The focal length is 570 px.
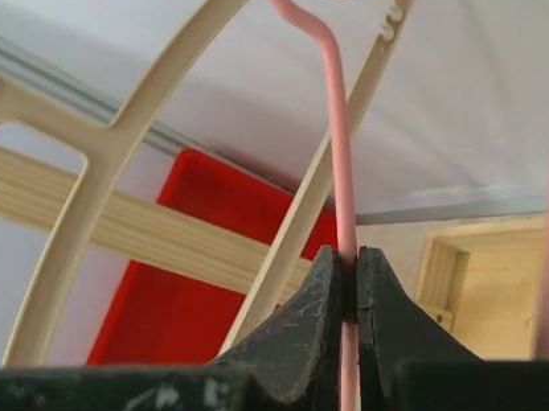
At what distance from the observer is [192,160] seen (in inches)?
33.57

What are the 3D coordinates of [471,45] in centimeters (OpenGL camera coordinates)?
(16.8, 13.7, -46.4)

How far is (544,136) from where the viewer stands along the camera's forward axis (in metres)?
0.55

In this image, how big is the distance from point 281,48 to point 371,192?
0.34m

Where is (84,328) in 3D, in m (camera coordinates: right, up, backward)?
(-0.252, -0.166, -0.838)

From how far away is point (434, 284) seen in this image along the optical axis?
26.49 inches

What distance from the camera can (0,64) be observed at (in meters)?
0.81

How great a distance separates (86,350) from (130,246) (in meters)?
0.41

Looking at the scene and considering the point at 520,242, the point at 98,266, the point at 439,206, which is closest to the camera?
the point at 520,242

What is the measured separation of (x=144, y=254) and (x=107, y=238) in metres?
0.03

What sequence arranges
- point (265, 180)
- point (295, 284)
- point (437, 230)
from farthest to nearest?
point (265, 180)
point (437, 230)
point (295, 284)

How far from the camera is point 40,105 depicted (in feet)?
0.85

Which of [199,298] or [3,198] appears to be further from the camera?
[199,298]

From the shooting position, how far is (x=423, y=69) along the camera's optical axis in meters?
0.53

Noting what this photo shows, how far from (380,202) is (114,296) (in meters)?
0.41

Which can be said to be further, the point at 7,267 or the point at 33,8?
the point at 7,267

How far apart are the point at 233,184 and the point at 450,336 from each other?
0.81 meters

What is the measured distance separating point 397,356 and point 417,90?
519 millimetres

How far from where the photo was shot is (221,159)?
2.982ft

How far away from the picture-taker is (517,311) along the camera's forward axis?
587 millimetres

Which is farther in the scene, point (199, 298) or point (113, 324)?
point (199, 298)

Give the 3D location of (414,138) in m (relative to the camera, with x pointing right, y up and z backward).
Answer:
(0.167, 0.080, -0.660)

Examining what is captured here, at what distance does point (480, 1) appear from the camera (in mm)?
413
